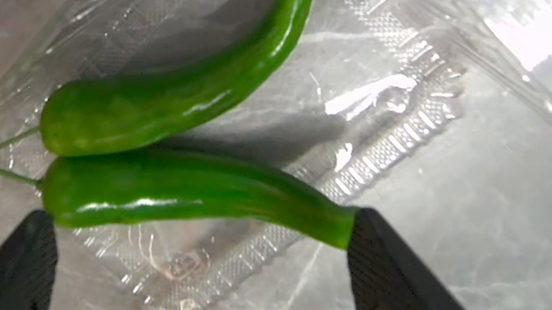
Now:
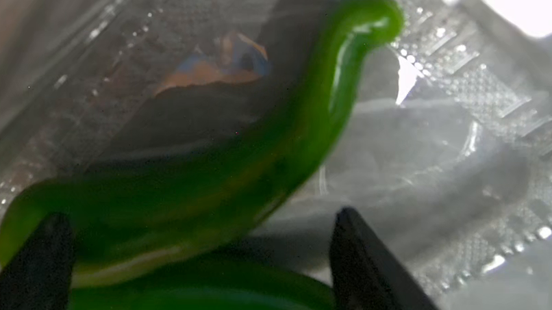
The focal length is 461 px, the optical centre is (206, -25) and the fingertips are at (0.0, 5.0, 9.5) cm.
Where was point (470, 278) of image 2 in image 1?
[381, 176]
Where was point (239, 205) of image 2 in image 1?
[223, 99]
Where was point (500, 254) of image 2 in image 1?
[400, 155]
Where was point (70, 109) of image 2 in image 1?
[105, 32]
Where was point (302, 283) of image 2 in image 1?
[262, 168]
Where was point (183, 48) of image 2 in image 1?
out of view
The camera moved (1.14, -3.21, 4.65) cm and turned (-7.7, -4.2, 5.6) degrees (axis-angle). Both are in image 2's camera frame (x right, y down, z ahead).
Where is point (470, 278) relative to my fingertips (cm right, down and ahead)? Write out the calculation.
In image 1: (381, 176)
Lens distortion: small
Corrected for the turn = (381, 176) rotated by (7.7, 4.2, -5.6) degrees = (428, 92)
Disparity in y = 92 - 278 = -186 px
Pixels from centre = 92 - (-25) = 117 px
Depth = (focal length * move down - pixels from centre * move ahead) / disparity = (461 * (-3.21) - 117 * 4.65) / (-186) = (-1479.81 - 544.05) / (-186) = -2023.86 / (-186) = 10.9 cm
Right of the camera ~ 6.3 cm
Down from the camera ~ 6.7 cm
From the fingertips = (right, down, depth) - fingertips = (6.3, 6.7, 10.9) - (0.0, 5.0, 9.5) = (6.3, 1.7, 1.4) cm
Between the fingers? no
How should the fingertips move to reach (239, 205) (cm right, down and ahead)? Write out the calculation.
In image 1: (223, 99)
Lens distortion: small
Corrected for the turn = (223, 99) rotated by (7.7, 4.2, -5.6) degrees = (265, 31)
Disparity in y = 31 - 205 = -174 px
Pixels from centre = 31 - (-25) = 56 px
Depth = (focal length * move down - pixels from centre * move ahead) / disparity = (461 * (-3.21) - 56 * 4.65) / (-174) = (-1479.81 - 260.4) / (-174) = -1740.21 / (-174) = 10.0 cm
Right of the camera ~ 0.7 cm
Down from the camera ~ 4.7 cm
From the fingertips = (right, down, depth) - fingertips = (0.7, 4.7, 10.0) - (0.0, 5.0, 9.5) = (0.7, -0.3, 0.5) cm
Between the fingers? maybe
